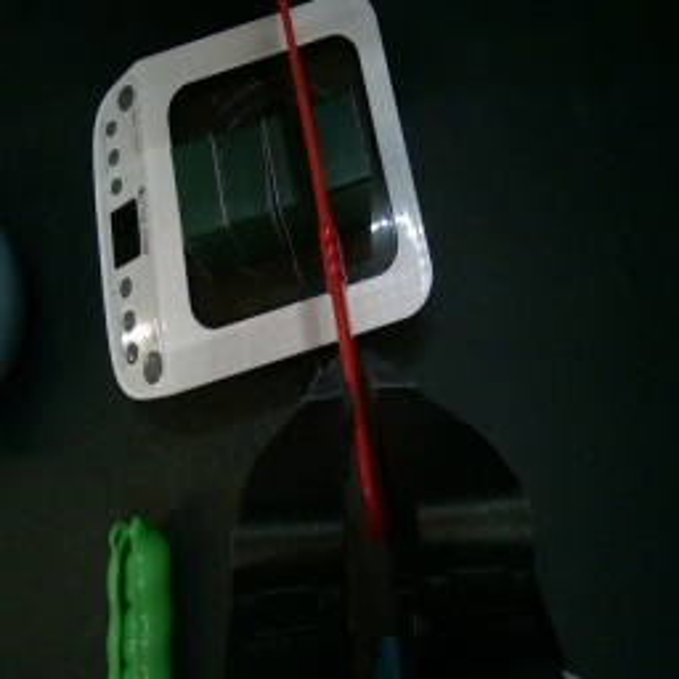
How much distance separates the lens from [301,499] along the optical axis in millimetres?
76

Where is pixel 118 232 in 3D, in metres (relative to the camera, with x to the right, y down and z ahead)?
(-0.129, -0.048, 0.243)

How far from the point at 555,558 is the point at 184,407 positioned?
0.693 feet

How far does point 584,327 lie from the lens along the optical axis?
0.231 meters

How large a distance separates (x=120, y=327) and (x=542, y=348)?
0.776 feet

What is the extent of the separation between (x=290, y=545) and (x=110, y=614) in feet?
0.697

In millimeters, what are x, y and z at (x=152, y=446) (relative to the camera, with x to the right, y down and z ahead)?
(-108, 46, 241)

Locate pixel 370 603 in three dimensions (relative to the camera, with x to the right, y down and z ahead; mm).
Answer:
(16, 103, 216)

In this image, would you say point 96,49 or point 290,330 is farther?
point 96,49

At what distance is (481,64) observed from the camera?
0.870 feet

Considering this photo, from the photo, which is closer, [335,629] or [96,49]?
[335,629]

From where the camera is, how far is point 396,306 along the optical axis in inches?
8.44

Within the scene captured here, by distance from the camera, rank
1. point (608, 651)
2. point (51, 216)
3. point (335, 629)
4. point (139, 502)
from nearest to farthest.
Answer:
point (335, 629) < point (608, 651) < point (139, 502) < point (51, 216)

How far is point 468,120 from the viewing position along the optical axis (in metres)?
0.259

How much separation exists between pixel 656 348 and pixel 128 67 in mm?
359

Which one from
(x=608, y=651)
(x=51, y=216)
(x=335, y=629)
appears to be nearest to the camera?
(x=335, y=629)

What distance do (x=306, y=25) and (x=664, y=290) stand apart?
0.773 feet

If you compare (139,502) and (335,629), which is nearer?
(335,629)

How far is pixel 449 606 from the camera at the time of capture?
0.231ft

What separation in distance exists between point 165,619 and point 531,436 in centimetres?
20.7

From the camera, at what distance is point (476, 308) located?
0.238 metres

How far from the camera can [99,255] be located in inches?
10.44

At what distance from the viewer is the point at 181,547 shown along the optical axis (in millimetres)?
230
